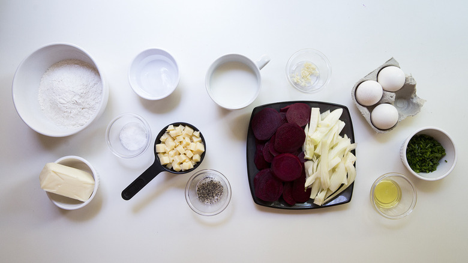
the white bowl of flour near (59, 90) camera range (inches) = 19
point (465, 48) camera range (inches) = 22
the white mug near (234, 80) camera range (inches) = 20
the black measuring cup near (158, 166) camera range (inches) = 20
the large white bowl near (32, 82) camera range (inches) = 20
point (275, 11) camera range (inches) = 22
